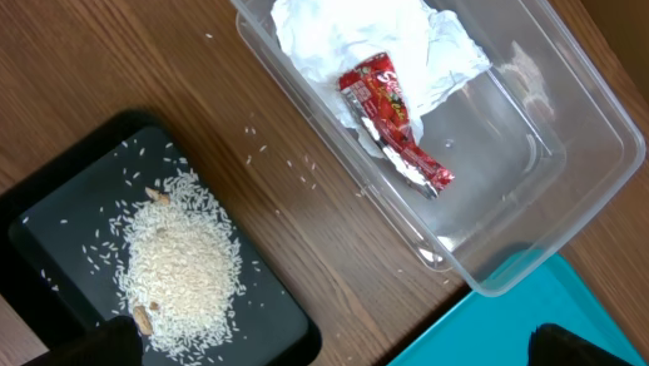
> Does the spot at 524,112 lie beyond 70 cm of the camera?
no
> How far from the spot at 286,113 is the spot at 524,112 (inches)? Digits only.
9.5
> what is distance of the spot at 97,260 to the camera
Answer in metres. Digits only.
0.376
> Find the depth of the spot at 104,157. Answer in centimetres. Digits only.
37.5
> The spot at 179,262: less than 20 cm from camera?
no
